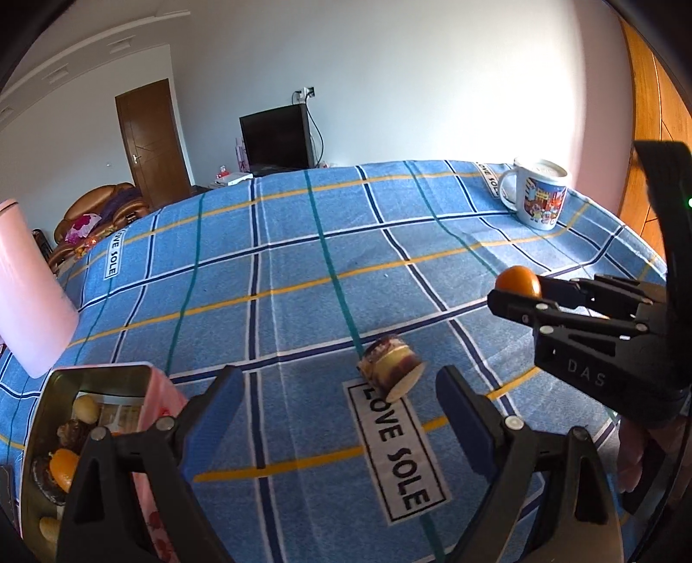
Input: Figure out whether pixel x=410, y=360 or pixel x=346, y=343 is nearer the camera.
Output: pixel x=410, y=360
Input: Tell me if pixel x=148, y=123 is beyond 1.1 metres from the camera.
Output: yes
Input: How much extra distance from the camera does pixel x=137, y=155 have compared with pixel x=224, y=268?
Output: 2.333 metres
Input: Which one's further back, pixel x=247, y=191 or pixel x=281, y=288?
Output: pixel x=247, y=191
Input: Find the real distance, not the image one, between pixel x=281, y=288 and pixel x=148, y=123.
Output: 4.350 metres
